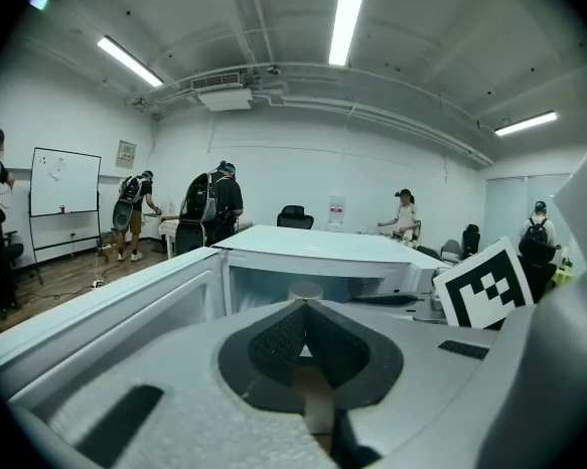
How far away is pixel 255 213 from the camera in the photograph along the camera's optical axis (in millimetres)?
2703

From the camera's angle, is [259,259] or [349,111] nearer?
[259,259]

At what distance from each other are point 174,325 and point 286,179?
265.3cm

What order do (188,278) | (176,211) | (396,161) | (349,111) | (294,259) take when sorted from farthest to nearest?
1. (176,211)
2. (396,161)
3. (349,111)
4. (294,259)
5. (188,278)

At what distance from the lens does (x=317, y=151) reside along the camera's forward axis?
2.46m

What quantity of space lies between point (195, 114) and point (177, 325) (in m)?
4.03

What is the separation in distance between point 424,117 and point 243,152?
12.062 feet

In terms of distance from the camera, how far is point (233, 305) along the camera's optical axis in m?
0.29

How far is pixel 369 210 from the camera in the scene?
2.53m

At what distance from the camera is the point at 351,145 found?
238.7cm

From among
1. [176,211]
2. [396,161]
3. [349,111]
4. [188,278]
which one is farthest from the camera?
[176,211]

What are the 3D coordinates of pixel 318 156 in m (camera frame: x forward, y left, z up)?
(2.468, -0.437, 1.386)

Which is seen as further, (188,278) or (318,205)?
(318,205)

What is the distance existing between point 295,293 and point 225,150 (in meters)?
3.11

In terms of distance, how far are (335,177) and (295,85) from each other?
1.81m

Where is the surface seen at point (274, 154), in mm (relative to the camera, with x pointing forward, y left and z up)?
(2518, 358, 1437)

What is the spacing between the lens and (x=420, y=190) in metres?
2.39

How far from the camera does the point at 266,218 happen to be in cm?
270.1

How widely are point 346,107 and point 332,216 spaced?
6.139 ft

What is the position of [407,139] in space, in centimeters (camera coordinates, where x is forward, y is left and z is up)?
(225.7, -228.3, 190.6)

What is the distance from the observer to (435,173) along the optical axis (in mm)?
2302

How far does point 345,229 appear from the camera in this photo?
260.9 centimetres
